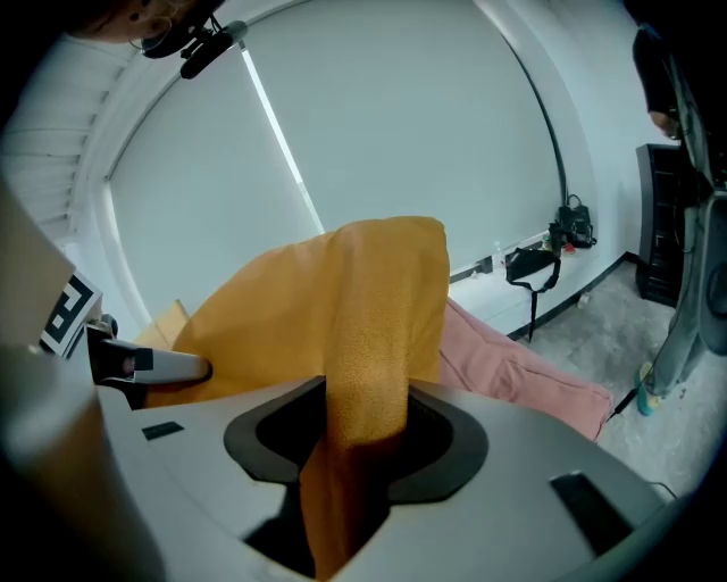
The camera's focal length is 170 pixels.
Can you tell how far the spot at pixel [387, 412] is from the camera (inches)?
Depth: 2.8 inches.
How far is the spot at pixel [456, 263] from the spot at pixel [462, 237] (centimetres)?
That's roughly 14.5 centimetres.
